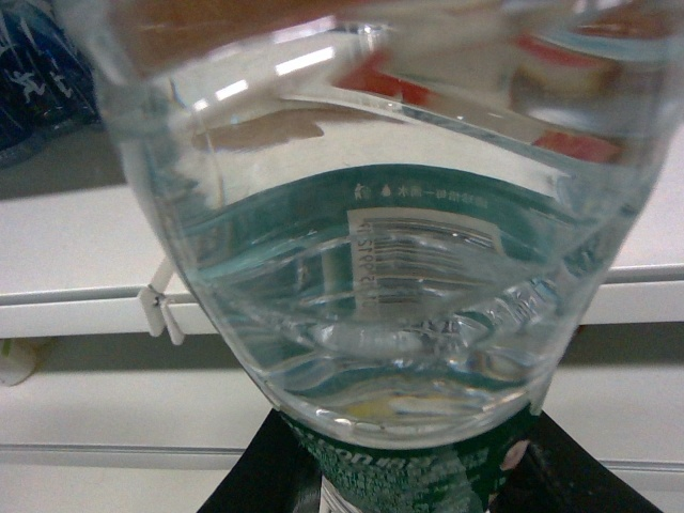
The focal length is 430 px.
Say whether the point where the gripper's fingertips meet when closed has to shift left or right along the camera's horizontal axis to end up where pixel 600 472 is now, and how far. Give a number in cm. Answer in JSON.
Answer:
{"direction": "right", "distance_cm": 2.8}

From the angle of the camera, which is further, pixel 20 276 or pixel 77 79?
pixel 77 79

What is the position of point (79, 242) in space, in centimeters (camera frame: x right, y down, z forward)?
(-22.3, -2.0, 34.6)

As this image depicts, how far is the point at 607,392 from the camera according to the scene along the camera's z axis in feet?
1.533

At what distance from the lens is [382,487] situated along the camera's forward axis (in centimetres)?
6.6

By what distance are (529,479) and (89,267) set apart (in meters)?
0.339

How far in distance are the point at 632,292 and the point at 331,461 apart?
224mm

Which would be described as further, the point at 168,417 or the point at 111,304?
the point at 168,417

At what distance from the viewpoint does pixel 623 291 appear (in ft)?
0.753

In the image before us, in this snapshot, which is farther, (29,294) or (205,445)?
(205,445)

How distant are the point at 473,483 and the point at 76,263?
347 millimetres

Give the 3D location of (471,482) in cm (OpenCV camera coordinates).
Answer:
(2.0, 3.5, 6.9)

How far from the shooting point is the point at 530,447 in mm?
67

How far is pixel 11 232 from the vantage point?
1.256 feet

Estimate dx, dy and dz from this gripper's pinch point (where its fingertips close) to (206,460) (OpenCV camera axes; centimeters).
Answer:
(-18.5, 21.3, 41.3)

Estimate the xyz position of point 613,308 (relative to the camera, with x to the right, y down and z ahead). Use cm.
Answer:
(14.7, 2.3, 23.8)

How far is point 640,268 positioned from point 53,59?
57.6cm

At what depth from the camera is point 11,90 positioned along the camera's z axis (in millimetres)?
487

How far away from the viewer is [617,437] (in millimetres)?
436

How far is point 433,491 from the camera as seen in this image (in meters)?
0.065

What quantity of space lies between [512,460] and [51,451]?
0.693m

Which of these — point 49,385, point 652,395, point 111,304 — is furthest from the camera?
point 49,385

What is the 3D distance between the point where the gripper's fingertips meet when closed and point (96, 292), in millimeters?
272

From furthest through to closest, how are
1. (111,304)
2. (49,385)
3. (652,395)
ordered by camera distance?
(49,385), (652,395), (111,304)

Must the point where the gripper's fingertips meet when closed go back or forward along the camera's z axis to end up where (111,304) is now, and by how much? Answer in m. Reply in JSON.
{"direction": "forward", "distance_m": 0.189}

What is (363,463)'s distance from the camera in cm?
6.5

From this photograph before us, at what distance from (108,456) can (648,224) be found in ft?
2.077
